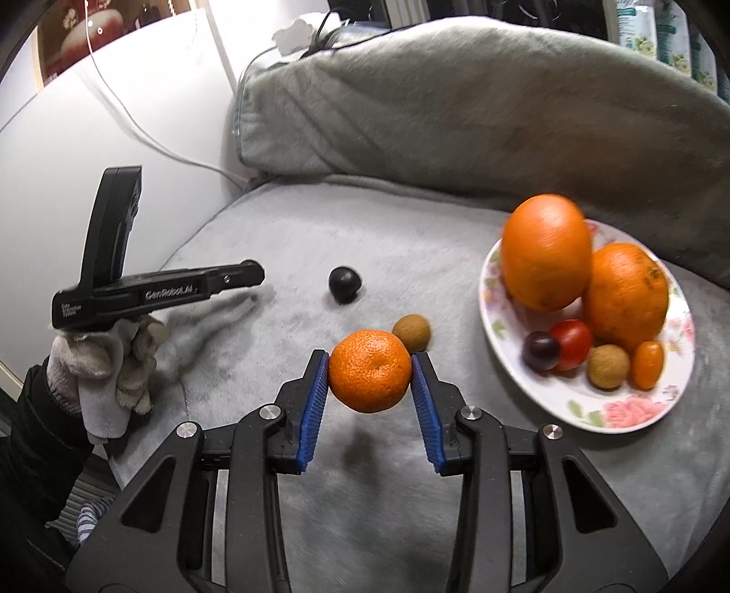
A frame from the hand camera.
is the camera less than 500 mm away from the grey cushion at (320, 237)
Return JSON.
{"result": true}
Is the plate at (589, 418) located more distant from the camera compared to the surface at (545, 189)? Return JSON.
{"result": false}
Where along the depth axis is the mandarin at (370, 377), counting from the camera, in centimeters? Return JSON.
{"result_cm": 10.7}
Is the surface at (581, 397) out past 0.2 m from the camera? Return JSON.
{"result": false}
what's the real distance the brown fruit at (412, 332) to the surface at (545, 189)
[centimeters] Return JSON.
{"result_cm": 19.5}
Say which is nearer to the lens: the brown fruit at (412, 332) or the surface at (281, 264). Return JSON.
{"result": "brown fruit at (412, 332)"}
